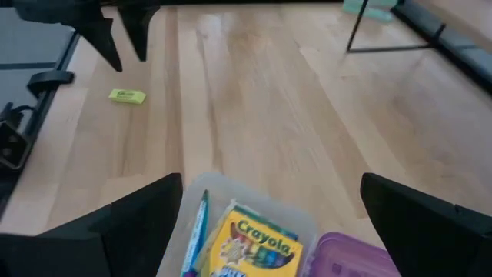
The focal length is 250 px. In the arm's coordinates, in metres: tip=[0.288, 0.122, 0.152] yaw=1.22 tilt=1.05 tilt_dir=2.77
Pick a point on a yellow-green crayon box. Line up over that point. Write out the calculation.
Yellow-green crayon box: pixel (246, 246)
Spot straight below the gripper: (253, 257)
Offset right in the image ~ -0.006 m
Offset up in the image ~ 0.008 m
Image right, in the arm's axes = (cos(yaw), sin(yaw)) = (cos(1.22), sin(1.22)) = (0.344, 0.939)
Image up, in the arm's axes = (-sin(yaw), cos(yaw)) = (-0.939, 0.344)
Move = offset right * image right + offset up * image up = -0.006 * (0.344, 0.939) + 0.008 * (-0.939, 0.344) = (-0.010, -0.003) m
Target = tip + move = (0.288, 0.122) + (-0.010, -0.003) = (0.278, 0.119) m
Distance to move = sqrt((-0.010)**2 + (-0.003)**2) = 0.010 m
Lined up before the move (within 0.02 m)? 0.010 < 0.02, so yes
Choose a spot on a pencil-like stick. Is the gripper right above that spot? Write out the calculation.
Pencil-like stick: pixel (196, 231)
Spot straight below the gripper: (253, 257)
Offset right in the image ~ -0.054 m
Offset up in the image ~ 0.030 m
Image right, in the arm's axes = (cos(yaw), sin(yaw)) = (cos(1.22), sin(1.22)) = (0.344, 0.939)
Image up, in the arm's axes = (-sin(yaw), cos(yaw)) = (-0.939, 0.344)
Move = offset right * image right + offset up * image up = -0.054 * (0.344, 0.939) + 0.030 * (-0.939, 0.344) = (-0.047, -0.040) m
Target = tip + move = (0.288, 0.122) + (-0.047, -0.040) = (0.241, 0.082) m
Distance to move = sqrt((-0.047)**2 + (-0.040)**2) = 0.062 m
Lined up (within 0.02 m)? 0.062 >= 0.02, so no
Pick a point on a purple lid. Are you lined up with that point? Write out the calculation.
Purple lid: pixel (354, 258)
Spot straight below the gripper: (253, 257)
Offset right in the image ~ 0.096 m
Offset up in the image ~ 0.008 m
Image right, in the arm's axes = (cos(yaw), sin(yaw)) = (cos(1.22), sin(1.22)) = (0.344, 0.939)
Image up, in the arm's axes = (-sin(yaw), cos(yaw)) = (-0.939, 0.344)
Move = offset right * image right + offset up * image up = 0.096 * (0.344, 0.939) + 0.008 * (-0.939, 0.344) = (0.026, 0.093) m
Target = tip + move = (0.288, 0.122) + (0.026, 0.093) = (0.314, 0.215) m
Distance to move = sqrt(0.026**2 + 0.093**2) = 0.097 m
Lined up (within 0.02 m)? 0.097 >= 0.02, so no
